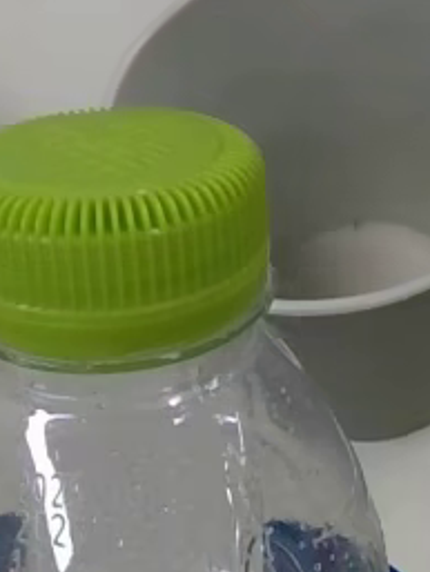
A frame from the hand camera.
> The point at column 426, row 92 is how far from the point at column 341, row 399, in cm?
17.4 centimetres.
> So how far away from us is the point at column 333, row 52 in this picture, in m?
0.484 metres.
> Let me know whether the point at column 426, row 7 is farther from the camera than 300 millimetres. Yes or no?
Yes.
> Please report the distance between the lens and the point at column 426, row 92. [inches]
19.1 inches.
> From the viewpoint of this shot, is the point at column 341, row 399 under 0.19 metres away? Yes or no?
No.
